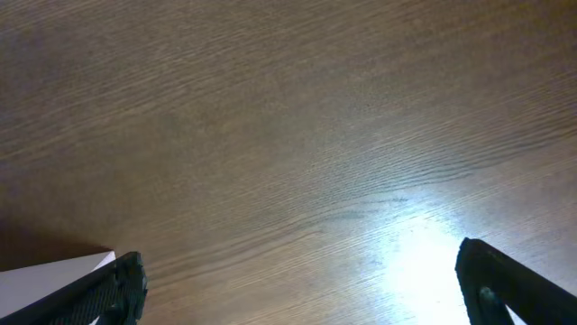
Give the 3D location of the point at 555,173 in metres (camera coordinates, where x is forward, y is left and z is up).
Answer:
(0.319, -0.297, -0.014)

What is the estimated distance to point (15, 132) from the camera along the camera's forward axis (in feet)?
0.872

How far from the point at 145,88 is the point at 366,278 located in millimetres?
299

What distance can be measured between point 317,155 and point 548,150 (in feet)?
0.830

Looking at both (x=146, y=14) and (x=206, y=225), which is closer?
(x=146, y=14)

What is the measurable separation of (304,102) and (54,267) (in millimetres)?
288

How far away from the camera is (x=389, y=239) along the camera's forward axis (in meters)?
0.317

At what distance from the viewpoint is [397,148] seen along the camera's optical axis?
29.9cm

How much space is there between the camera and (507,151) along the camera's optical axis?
12.19 inches

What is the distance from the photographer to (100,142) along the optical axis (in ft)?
0.897

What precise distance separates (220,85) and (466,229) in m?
0.304

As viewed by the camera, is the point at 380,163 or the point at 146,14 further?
the point at 380,163

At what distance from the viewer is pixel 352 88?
0.284 metres

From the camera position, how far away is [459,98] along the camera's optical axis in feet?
0.967

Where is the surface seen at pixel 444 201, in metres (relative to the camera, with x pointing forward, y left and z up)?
(0.314, -0.171, -0.044)

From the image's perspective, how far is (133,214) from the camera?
0.947 feet

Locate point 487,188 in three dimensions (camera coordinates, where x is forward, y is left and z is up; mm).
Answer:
(315, -219, -29)

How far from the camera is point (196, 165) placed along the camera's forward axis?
0.285 metres

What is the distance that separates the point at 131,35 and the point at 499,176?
395 mm

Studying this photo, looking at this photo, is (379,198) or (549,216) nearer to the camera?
(379,198)

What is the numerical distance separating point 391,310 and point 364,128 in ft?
0.696
